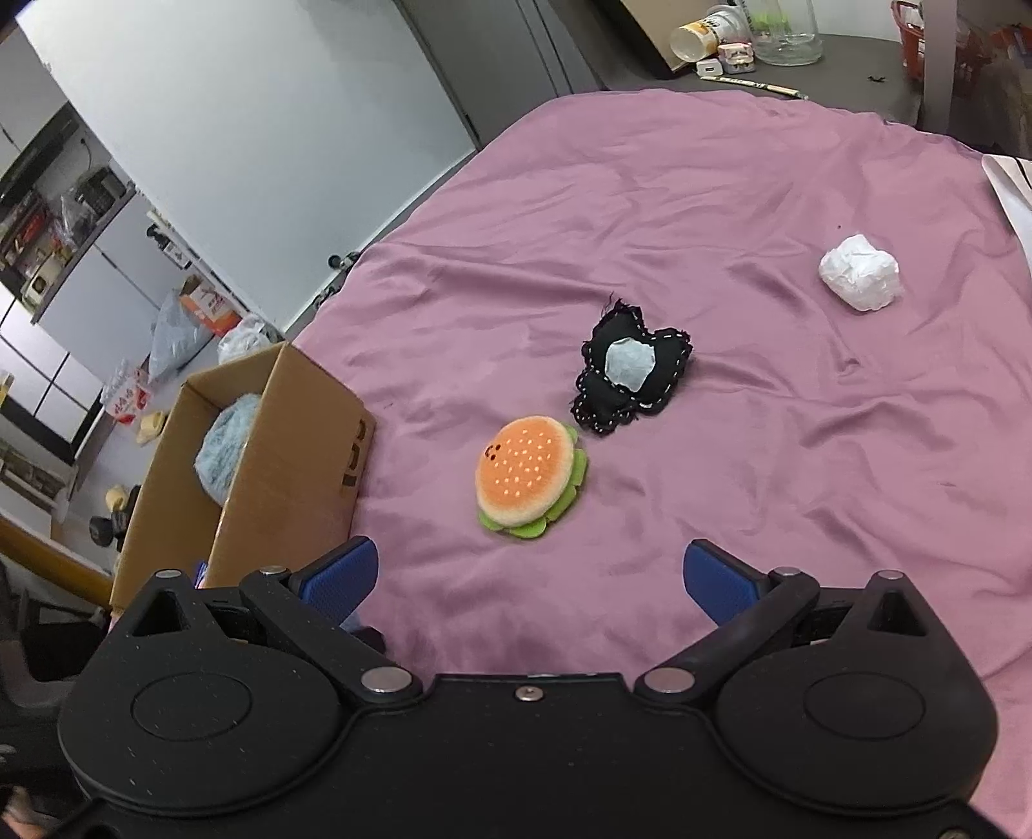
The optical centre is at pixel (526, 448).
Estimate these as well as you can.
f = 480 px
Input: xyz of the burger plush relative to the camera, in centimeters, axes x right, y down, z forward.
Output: 0.2, 2.1, 22.9
